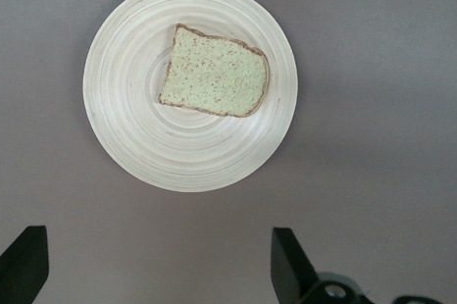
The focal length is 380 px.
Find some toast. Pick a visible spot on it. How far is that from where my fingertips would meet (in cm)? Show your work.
Where the fingertips would meet: pixel (159, 249), depth ≈ 16.4 cm
Toast: pixel (215, 72), depth ≈ 53.9 cm
Ahead = object depth - fingertip depth = 53.9 - 16.4 = 37.5 cm
Right of the fingertips ≈ 5.5 cm
Down from the fingertips ≈ -11.1 cm
Total distance = √(ahead² + right² + down²) = √(37.5² + 5.5² + (-11.1)²) = 39.5 cm
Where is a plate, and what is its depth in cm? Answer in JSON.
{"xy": [131, 113], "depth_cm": 56.7}
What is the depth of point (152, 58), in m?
0.560
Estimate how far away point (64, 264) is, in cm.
63.0
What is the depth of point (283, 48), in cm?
52.6
